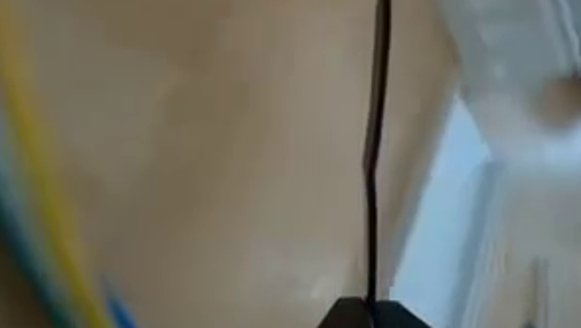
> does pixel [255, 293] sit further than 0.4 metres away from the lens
Nope
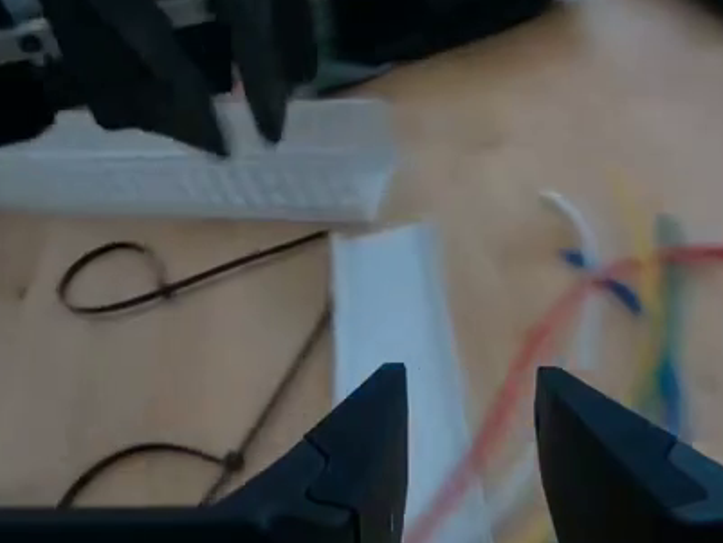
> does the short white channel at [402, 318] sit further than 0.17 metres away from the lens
Yep
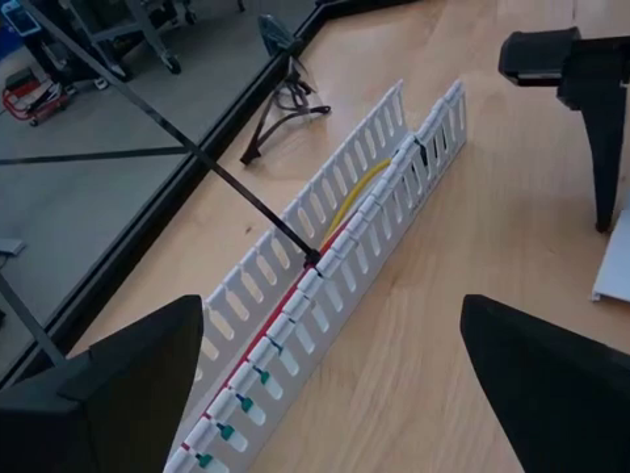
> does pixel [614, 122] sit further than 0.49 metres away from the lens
Nope
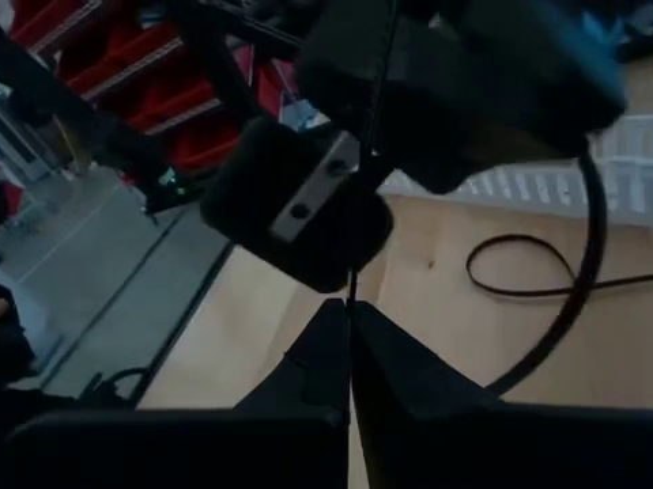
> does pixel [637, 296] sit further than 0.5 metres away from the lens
Nope
